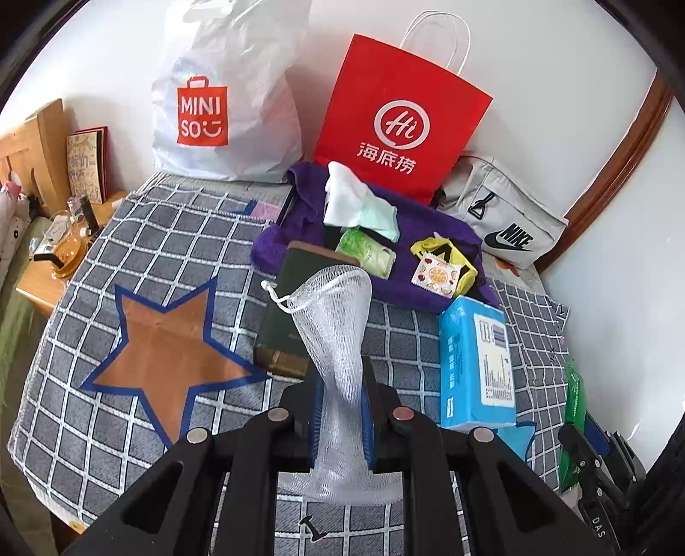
What depth would a depth sensor at the camera report for the red paper bag at 398,120? Round it. -> 32 cm
Give me the depth of pixel 480,126. Round it. -> 40 cm
Work out how far the pale green packet at 368,255 is from the camera's viewpoint. Round it. -> 33 cm
depth of the white Miniso bag at 223,99
Round it. -> 23 cm
For this image, is the camera closer to the grey Nike bag at 501,218 or not, when compared with the fruit-print sachet at 439,276? True or false? -> false
In this photo, does the purple towel at 428,223 lie less than 100 cm from the point the shot was taken from? True or false? -> true
